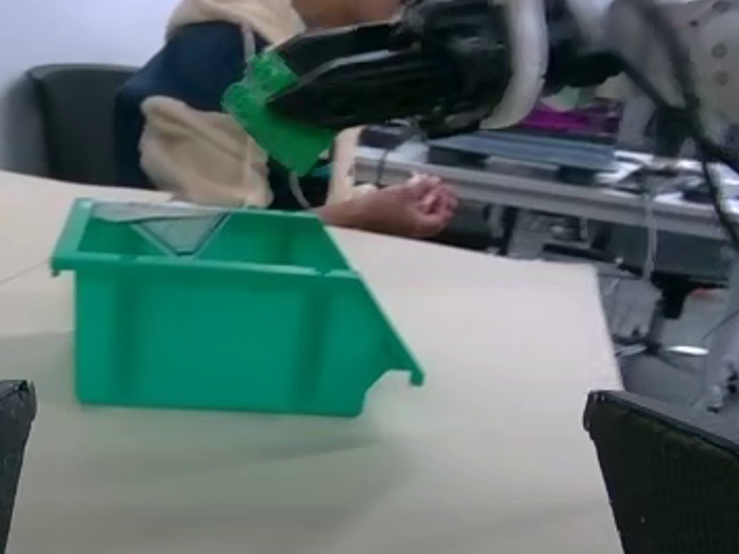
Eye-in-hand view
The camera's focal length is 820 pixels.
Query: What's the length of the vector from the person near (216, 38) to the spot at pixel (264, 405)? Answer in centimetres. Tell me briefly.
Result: ~72.7 centimeters
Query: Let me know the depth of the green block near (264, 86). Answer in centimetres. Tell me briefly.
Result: Depth: 35.9 centimeters.
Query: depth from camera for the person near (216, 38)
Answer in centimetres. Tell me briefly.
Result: It's about 101.1 centimeters away.
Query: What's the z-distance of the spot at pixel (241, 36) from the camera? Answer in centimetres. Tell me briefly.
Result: The spot at pixel (241, 36) sits about 101.1 centimeters away.
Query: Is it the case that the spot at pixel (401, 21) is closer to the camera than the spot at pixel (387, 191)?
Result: yes
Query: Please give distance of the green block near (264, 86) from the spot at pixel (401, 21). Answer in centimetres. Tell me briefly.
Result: Around 6.3 centimeters.
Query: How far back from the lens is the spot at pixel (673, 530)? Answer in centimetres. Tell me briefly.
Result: Somewhere near 8.4 centimeters.
